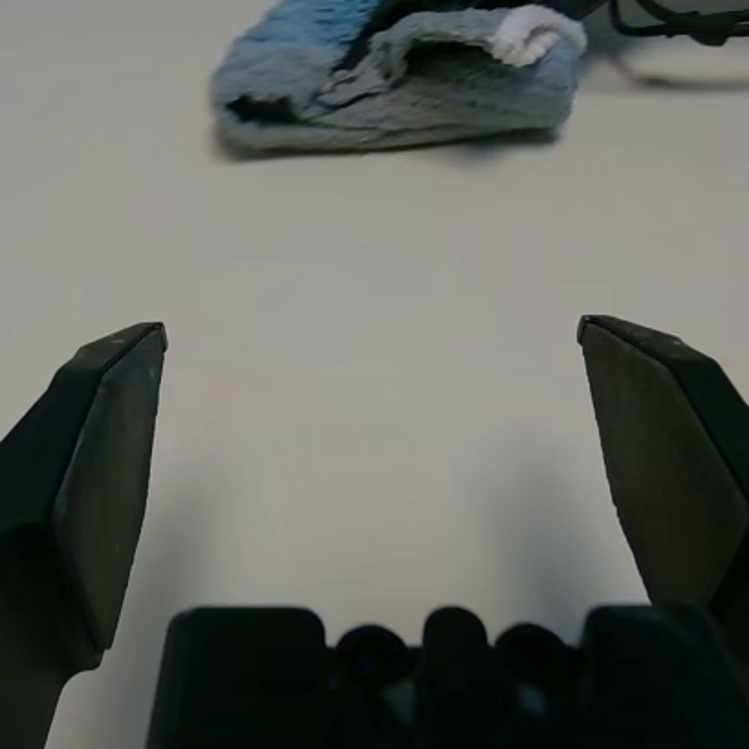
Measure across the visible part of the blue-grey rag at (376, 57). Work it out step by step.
Real size ~ 13.9 cm
Edges: (223, 60), (580, 54)
Size in the image = sqrt((580 - 223)**2 + (60 - 54)**2) = 357 px
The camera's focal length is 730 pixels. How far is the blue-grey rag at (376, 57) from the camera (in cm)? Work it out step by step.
Distance = focal length * real size / size in the image = 730 * 13.9 / 357 = 28.4 cm
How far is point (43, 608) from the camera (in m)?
0.079
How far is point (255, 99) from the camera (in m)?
0.290
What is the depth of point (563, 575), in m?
0.164
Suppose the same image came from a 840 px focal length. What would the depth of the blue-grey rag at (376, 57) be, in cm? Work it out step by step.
Distance = focal length * real size / size in the image = 840 * 13.9 / 357 = 32.7 cm
